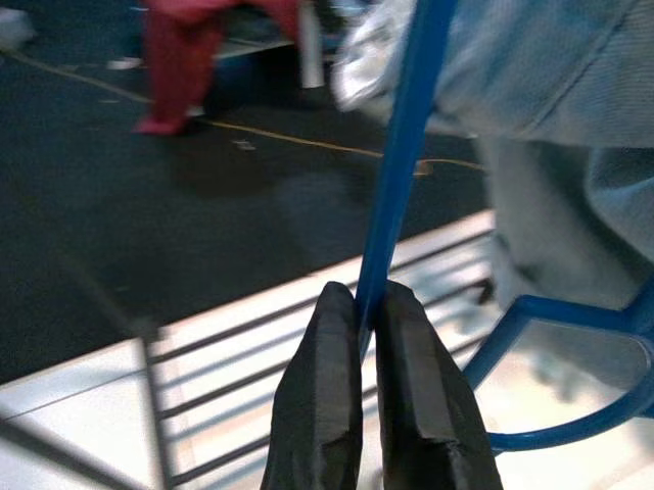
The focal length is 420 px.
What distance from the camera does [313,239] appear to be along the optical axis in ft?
3.15

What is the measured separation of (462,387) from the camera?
0.219 ft

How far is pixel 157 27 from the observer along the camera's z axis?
3.250 ft

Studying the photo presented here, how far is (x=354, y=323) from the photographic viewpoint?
0.08m

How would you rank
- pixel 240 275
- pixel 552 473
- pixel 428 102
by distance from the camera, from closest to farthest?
1. pixel 428 102
2. pixel 552 473
3. pixel 240 275

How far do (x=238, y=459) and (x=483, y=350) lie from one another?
666 mm

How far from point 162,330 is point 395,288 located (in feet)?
2.78

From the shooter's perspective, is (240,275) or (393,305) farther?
(240,275)

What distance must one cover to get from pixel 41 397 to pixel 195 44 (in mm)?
839

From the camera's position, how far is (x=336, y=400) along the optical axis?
62 millimetres

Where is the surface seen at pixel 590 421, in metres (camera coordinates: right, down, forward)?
(0.099, 0.066, 0.151)

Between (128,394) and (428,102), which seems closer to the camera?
(428,102)

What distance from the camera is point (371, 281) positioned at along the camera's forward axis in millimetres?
86

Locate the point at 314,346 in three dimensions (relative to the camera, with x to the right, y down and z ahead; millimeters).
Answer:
(-2, 18, 71)

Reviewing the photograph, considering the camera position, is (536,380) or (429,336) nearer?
(429,336)

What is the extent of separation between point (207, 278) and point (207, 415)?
0.29 meters

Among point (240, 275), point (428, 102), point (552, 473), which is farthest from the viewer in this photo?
point (240, 275)

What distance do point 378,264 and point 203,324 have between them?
0.83 metres

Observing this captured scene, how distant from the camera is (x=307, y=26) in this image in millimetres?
1058

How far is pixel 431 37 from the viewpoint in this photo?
0.07 metres

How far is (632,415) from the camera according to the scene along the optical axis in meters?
0.15

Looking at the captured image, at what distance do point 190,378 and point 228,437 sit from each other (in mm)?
136

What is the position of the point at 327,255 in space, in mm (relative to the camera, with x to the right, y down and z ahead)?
(3, 27, 935)
